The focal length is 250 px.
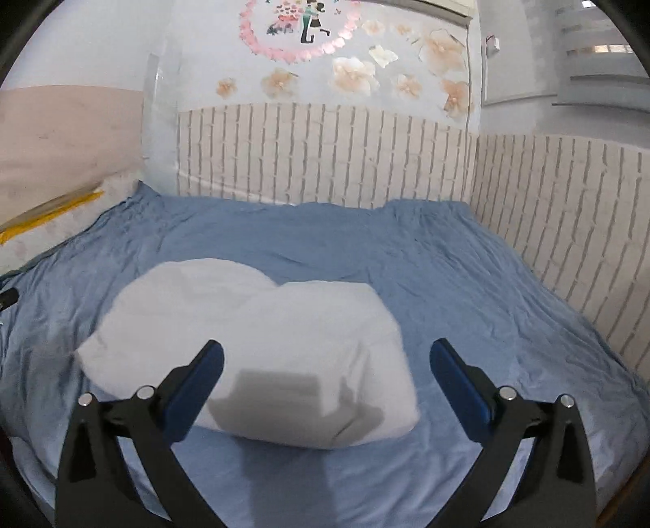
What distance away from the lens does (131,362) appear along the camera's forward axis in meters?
0.280

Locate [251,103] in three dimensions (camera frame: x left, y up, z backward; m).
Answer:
(0.414, 0.941, -1.144)

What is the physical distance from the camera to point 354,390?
0.274 m

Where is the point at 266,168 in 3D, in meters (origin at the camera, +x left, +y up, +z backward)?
(0.330, 0.577, -1.314)

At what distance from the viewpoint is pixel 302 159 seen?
1283mm

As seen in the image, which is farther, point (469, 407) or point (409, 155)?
point (409, 155)

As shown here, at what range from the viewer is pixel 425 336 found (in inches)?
20.58

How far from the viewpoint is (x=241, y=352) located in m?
0.330

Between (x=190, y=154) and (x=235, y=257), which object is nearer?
(x=235, y=257)

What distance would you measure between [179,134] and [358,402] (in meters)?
1.692

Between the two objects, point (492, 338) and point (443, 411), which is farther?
point (492, 338)

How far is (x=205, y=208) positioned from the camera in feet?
3.922

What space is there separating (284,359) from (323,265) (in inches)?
19.26

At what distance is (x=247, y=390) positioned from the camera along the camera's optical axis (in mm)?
290

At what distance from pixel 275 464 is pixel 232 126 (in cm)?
152.0

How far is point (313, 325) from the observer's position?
0.362 m

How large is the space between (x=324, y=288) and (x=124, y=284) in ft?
1.971

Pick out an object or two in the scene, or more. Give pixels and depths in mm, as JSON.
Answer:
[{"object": "brick-pattern headboard panel", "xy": [325, 154], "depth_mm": 1263}, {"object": "blue bed sheet", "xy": [447, 276], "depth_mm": 767}]
